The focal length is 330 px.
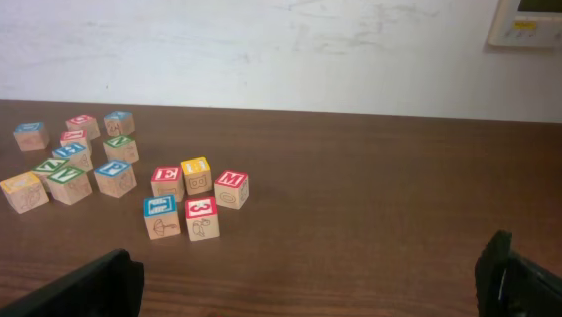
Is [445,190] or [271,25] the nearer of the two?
[445,190]

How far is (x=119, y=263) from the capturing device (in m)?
0.087

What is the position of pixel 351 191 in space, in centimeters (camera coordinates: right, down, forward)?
(9.0, 4.1, 41.4)

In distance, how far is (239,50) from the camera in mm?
573

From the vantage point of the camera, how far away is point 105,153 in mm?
478

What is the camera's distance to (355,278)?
0.980 ft

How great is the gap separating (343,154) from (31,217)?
39.6 centimetres

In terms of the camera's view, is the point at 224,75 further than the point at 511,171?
Yes

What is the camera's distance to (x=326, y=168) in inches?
18.04

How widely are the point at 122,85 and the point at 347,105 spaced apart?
428 mm

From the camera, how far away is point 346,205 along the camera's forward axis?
0.390 m

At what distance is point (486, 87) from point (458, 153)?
0.180 m

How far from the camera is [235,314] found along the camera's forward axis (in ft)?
0.880

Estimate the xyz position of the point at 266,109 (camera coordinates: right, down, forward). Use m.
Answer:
(-0.026, -0.095, 0.632)

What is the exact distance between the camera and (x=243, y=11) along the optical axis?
538 millimetres

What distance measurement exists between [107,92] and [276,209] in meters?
0.451

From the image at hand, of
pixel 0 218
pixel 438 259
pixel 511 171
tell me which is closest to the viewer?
pixel 438 259

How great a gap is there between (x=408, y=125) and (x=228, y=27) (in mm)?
364

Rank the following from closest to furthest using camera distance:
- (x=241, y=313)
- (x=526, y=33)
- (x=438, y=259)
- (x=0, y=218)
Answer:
(x=241, y=313)
(x=438, y=259)
(x=0, y=218)
(x=526, y=33)

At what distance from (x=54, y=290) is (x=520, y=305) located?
0.346 ft

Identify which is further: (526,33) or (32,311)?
(526,33)

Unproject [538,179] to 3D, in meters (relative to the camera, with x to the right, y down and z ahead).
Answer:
(0.367, 0.029, 0.446)

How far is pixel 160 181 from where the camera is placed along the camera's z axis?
37.2cm
